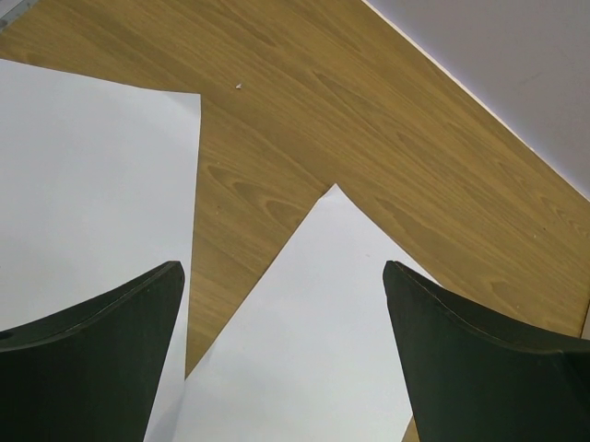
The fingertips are 178 mm off the table.
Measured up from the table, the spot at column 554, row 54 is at 101 mm.
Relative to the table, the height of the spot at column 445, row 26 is 40 mm.
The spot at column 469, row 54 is 34 mm above the table.
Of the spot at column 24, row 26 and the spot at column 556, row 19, the spot at column 556, row 19 is higher.
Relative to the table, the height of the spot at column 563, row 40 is 117 mm.
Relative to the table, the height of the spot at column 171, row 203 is 0 mm.
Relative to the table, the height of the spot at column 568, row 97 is 78 mm.
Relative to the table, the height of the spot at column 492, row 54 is 53 mm.
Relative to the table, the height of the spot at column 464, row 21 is 59 mm.
